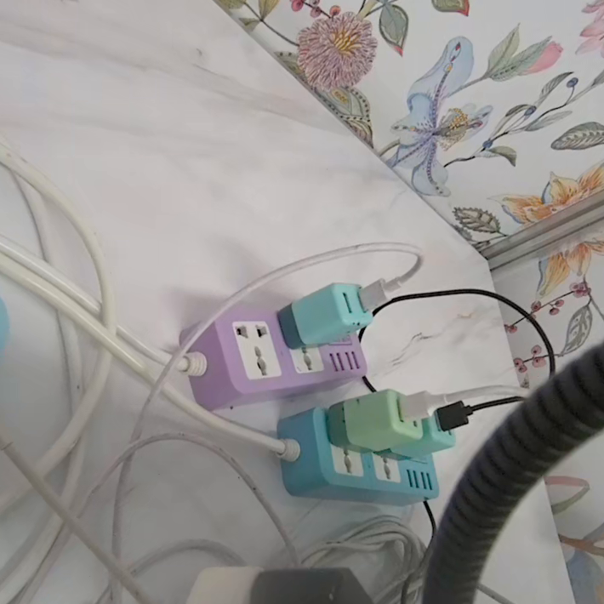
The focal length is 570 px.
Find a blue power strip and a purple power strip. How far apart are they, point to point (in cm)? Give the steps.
Blue power strip: pixel (332, 472), depth: about 35.8 cm
Purple power strip: pixel (258, 369), depth: about 33.7 cm
Gap across the image: about 7.6 cm
Depth gap = 35.8 - 33.7 = 2.1 cm
Total distance = sqrt(gap across the image^2 + depth gap^2) = sqrt(7.6^2 + 2.1^2) = 7.9 cm
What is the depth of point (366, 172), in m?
0.631
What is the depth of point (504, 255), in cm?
91.3
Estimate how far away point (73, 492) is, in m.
0.255
